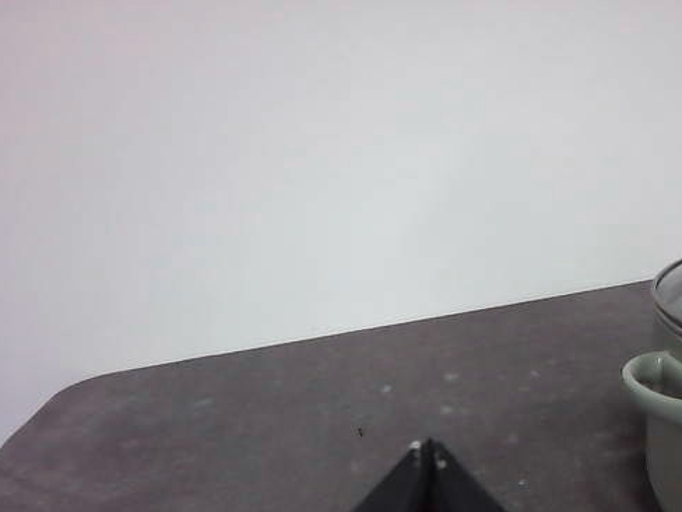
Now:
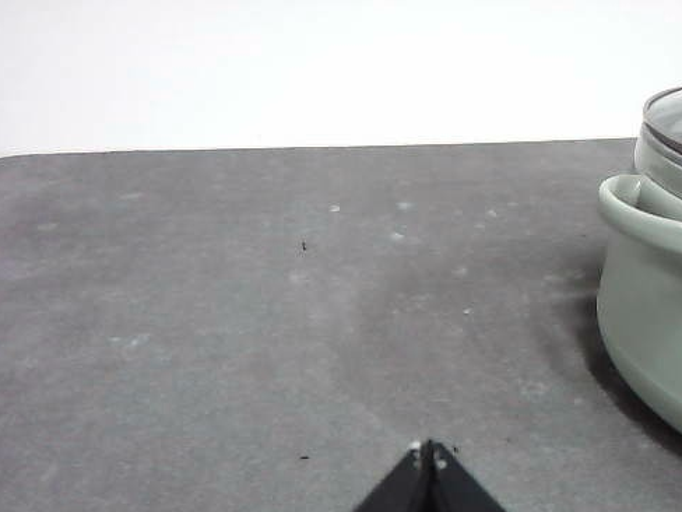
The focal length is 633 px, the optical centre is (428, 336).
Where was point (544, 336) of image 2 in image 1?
[602, 501]
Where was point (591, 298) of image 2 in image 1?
[642, 457]
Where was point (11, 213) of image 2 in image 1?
[98, 433]
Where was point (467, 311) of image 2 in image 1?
[522, 482]
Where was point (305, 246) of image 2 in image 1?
[361, 432]
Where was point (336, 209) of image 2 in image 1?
[387, 389]
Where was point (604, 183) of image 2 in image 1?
[627, 366]
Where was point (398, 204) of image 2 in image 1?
[445, 376]
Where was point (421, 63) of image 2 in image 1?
[450, 244]
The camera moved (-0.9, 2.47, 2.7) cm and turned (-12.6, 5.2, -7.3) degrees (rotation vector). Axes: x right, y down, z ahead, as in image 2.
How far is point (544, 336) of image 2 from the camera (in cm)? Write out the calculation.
Match in image 1: (602, 501)
Lens distortion: small
Without the rotation = (602, 501) rotated by (12.6, -5.2, 7.3) degrees = (524, 373)
Shift in y = 373 - 336 = 37 px
Pixels from centre = 373 - 336 = 37 px
Depth = (focal length * move down - pixels from centre * move ahead) / shift = (633 * 2.47 - 37 * 2.7) / 37 = (1563.51 - 99.9) / 37 = 1463.61 / 37 = 39.6 cm
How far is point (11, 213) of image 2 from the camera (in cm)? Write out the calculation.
Match in image 1: (98, 433)
Lens distortion: small
Without the rotation = (98, 433) rotated by (12.6, -5.2, 7.3) degrees = (21, 246)
Shift in y = 246 - 213 = 33 px
Pixels from centre = 246 - 336 = -90 px
Depth = (focal length * move down - pixels from centre * move ahead) / shift = (633 * 2.47 - (-90) * 2.7) / 33 = (1563.51 - (-243)) / 33 = 1806.51 / 33 = 54.7 cm
